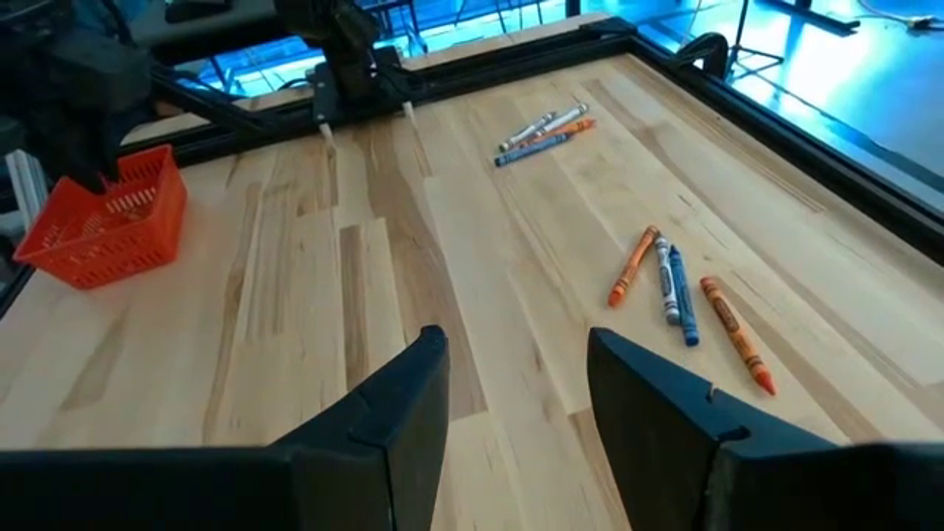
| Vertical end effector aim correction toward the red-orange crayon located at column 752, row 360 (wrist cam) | down |
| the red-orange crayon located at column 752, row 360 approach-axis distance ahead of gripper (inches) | 6.0 |
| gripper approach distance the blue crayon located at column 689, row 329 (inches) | 6.9 |
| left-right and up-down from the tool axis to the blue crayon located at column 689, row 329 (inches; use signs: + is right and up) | (+4.8, -3.6) |
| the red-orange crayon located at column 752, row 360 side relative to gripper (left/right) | right |
